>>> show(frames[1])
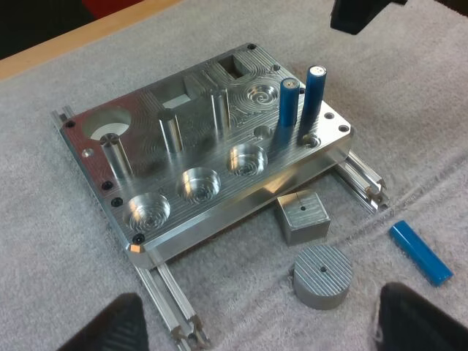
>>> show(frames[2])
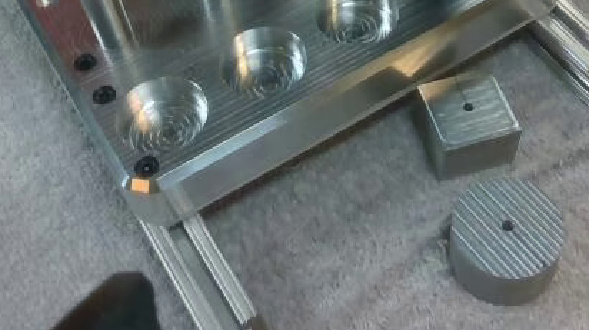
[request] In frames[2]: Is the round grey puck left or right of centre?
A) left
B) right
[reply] B
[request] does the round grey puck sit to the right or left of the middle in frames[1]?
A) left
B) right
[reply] B
